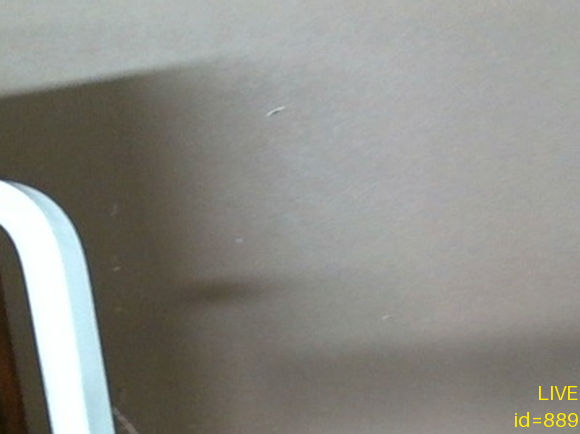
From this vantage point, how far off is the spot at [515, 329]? 10.0 inches
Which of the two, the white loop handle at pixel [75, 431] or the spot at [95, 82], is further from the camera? the spot at [95, 82]
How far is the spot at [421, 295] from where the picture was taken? 10.2 inches
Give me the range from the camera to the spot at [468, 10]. 10.1 inches
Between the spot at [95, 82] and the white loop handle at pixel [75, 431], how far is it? 7.4 inches
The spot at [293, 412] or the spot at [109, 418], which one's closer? the spot at [109, 418]
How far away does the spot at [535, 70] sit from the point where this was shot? 10.0 inches
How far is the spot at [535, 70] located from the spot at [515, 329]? 4.2 inches
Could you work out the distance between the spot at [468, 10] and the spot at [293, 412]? 7.1 inches
